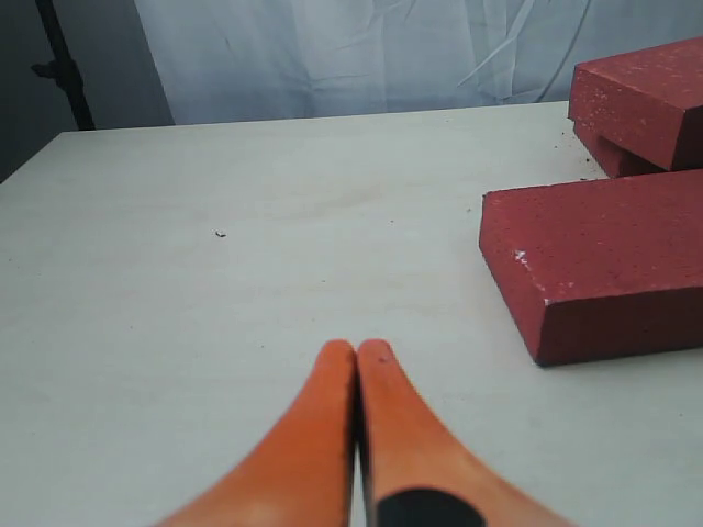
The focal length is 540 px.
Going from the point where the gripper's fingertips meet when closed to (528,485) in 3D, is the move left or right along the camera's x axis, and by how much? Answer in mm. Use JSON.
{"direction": "right", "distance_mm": 85}

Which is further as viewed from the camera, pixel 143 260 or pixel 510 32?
pixel 510 32

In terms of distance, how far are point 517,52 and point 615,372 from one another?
0.446m

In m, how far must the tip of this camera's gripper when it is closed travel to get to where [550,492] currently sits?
0.191

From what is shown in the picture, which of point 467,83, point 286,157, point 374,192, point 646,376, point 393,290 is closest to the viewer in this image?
point 646,376

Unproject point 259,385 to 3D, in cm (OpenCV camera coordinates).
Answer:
(-5.5, 8.9, 32.8)

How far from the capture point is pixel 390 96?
679 millimetres

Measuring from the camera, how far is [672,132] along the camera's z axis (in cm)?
39.2

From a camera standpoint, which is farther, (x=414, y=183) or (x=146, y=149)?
(x=146, y=149)

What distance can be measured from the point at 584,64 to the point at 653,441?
316 millimetres

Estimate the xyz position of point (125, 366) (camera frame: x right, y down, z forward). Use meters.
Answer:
(-0.145, 0.082, 0.351)

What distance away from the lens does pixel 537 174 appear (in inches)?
19.99

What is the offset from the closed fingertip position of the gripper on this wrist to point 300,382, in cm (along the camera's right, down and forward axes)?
(-3.2, 5.5, 20.8)

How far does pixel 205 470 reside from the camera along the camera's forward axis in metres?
0.285

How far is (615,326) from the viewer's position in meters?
0.306

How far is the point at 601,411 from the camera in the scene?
29.4 cm

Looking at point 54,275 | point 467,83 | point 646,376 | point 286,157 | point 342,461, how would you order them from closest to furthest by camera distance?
1. point 342,461
2. point 646,376
3. point 54,275
4. point 286,157
5. point 467,83

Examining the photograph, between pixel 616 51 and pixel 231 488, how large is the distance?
0.708m

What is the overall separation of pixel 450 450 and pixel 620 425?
0.256 meters

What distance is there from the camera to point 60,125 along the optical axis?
0.737m

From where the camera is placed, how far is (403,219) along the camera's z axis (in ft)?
1.527

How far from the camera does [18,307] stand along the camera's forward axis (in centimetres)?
41.0

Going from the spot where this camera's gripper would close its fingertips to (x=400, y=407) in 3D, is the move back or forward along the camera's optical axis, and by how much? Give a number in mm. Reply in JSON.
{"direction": "back", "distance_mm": 33}

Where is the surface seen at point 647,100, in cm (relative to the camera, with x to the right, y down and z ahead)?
(22.0, -10.3, 40.4)

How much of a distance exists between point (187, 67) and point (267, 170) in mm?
224

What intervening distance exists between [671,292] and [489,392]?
0.111 metres

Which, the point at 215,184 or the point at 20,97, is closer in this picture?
the point at 215,184
